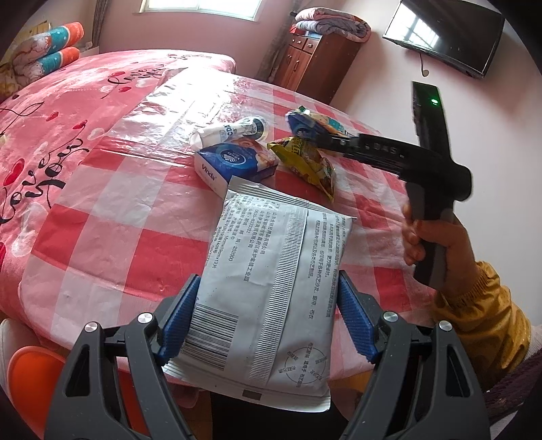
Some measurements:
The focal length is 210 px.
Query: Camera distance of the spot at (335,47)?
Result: 104.5 cm
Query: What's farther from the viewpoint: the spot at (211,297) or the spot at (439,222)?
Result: the spot at (439,222)
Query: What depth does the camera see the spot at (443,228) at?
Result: 15.5 cm
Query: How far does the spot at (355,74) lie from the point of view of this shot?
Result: 111.7 cm
